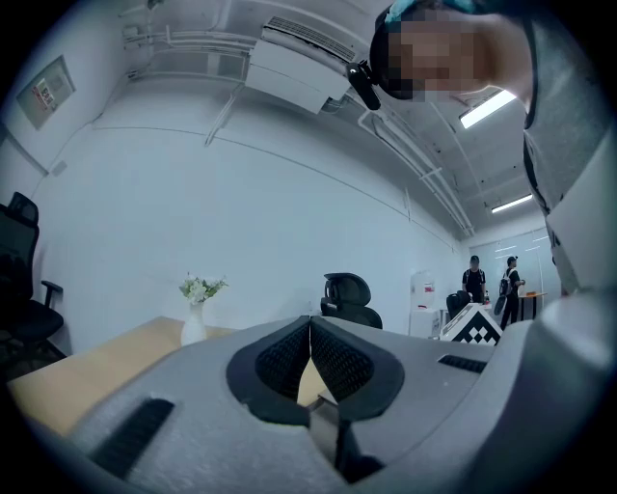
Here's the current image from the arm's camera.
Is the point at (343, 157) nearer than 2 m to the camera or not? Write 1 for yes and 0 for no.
1
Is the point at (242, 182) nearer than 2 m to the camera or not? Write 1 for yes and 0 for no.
1
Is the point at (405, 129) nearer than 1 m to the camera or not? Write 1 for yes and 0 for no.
0
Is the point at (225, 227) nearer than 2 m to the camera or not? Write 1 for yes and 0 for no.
1
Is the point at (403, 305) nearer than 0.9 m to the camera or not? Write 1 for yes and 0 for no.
0
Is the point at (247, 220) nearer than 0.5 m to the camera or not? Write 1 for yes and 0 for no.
0
